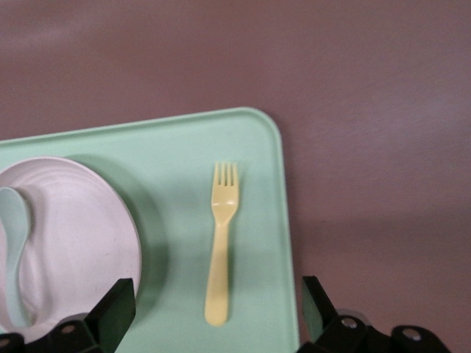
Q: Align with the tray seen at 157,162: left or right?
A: Left.
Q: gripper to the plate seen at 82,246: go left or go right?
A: Left.
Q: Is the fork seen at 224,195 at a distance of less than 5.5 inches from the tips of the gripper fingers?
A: Yes.
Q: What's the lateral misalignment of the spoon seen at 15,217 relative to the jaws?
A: Left by 21.2 centimeters.
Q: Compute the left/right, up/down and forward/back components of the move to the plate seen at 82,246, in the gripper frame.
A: Left by 14.8 centimeters, down by 2.7 centimeters, forward by 12.9 centimeters.
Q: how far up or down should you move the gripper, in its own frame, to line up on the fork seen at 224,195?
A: Up by 3.2 centimeters.
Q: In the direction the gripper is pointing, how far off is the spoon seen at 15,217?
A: 12.5 centimeters.
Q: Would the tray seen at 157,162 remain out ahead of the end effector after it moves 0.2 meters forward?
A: No.
